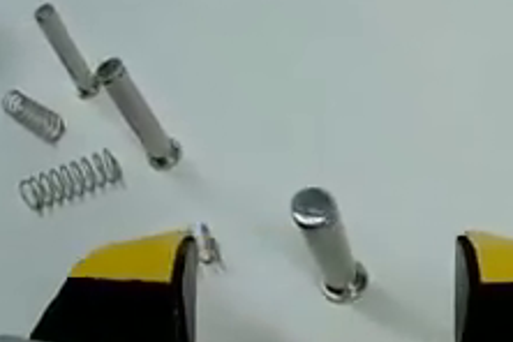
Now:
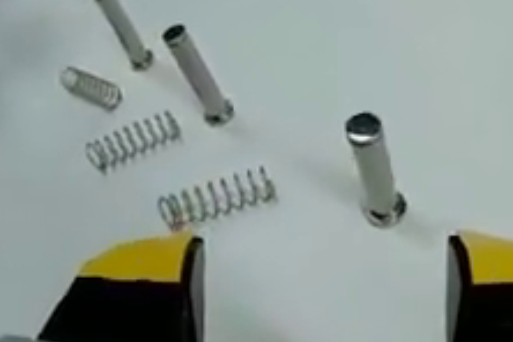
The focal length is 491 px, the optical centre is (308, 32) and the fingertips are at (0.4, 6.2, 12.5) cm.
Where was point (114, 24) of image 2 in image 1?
[57, 48]
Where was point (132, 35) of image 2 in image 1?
[78, 60]
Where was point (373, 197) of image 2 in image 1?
[329, 272]
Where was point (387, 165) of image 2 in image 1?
[343, 242]
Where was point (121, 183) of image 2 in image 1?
[57, 226]
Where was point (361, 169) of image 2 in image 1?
[313, 250]
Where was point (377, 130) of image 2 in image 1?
[330, 211]
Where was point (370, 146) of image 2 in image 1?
[323, 228]
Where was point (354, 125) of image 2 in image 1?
[302, 205]
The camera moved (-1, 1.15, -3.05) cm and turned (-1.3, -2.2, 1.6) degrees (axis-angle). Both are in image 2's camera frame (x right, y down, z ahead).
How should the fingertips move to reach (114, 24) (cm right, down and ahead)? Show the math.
Match in image 1: (57, 48)
Lens distortion: too large to triangulate
Depth by eye ≈ 27.6 cm
Right of the camera ≈ -11.5 cm
Down from the camera ≈ -0.5 cm
Offset = (right, down, depth) − fingertips = (-11.5, -0.5, 27.6) − (0.4, 6.2, 12.5) = (-11.9, -6.7, 15.1) cm
Would closing now pinch that exact spot? no
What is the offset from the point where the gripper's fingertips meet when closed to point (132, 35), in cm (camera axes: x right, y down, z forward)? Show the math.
Match in image 1: (78, 60)
Lens distortion: too large to triangulate
Depth by eye ≈ 28.8 cm
Right of the camera ≈ -10.8 cm
Down from the camera ≈ 0.2 cm
Offset = (right, down, depth) − fingertips = (-10.8, 0.2, 28.8) − (0.4, 6.2, 12.5) = (-11.2, -6.0, 16.3) cm
Would closing now pinch that exact spot? no
